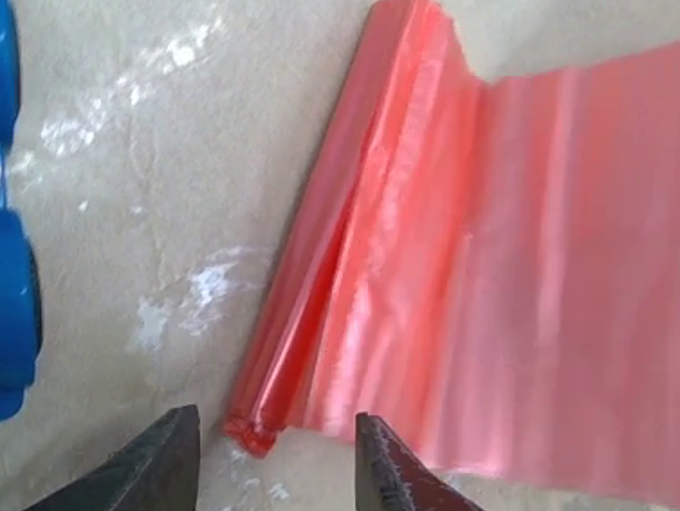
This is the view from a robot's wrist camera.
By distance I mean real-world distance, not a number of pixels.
Find the distance between the spot at (547, 177) and the spot at (527, 336). 0.045 m.
If I'm looking through this camera, how far away is the spot at (547, 177)? 0.196 m.
From this vantage point, how far off is the spot at (527, 336)? 0.183 m.
Could you estimate how far the spot at (132, 157) is from the camera? 0.166 m.
Straight-line distance, the spot at (412, 174) to the spot at (132, 157)? 0.069 m.
does the camera sit more than 0.4 m from the spot at (385, 293)
(yes/no) No.
